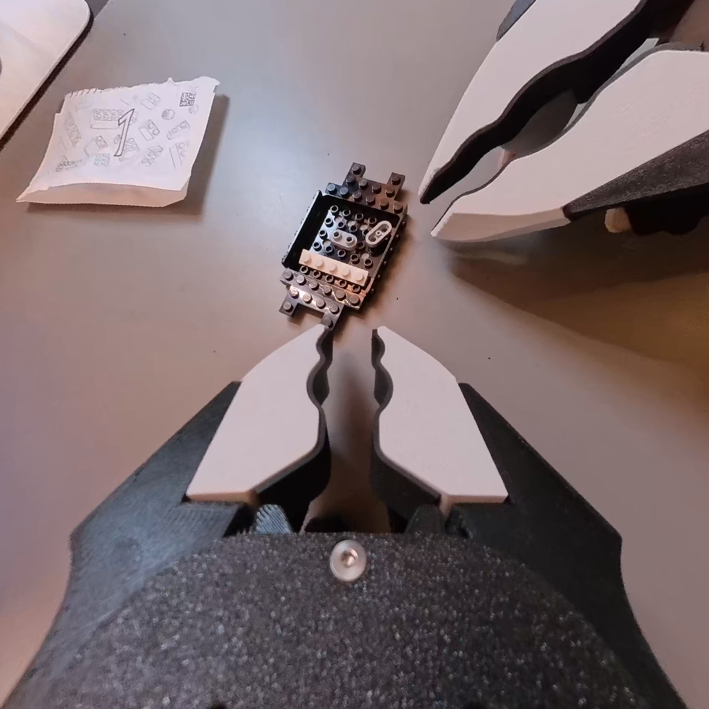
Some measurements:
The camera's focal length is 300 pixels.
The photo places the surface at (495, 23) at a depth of 18.4 centimetres.
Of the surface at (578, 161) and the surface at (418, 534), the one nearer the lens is the surface at (418, 534).
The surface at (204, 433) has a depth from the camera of 7.6 centimetres.
